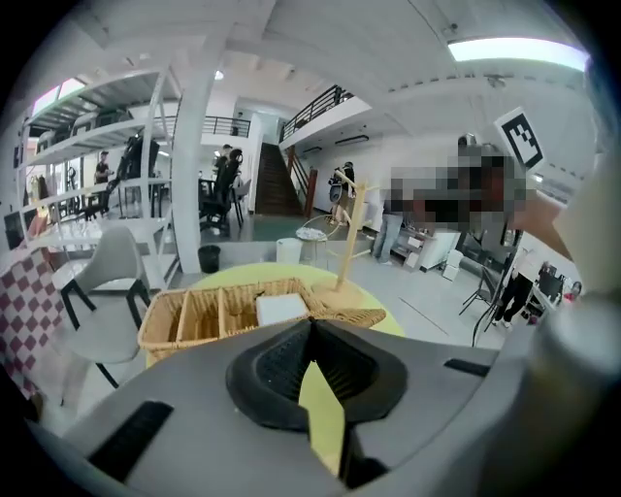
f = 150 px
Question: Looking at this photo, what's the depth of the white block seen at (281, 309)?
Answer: 0.272 m.

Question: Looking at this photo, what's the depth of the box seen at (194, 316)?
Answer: 0.230 m.

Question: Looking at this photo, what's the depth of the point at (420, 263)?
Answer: 2.504 m.

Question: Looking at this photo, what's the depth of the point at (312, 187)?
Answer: 3.731 m.

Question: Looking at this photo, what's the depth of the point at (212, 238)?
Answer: 1.680 m.

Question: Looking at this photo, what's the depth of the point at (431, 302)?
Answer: 1.621 m.

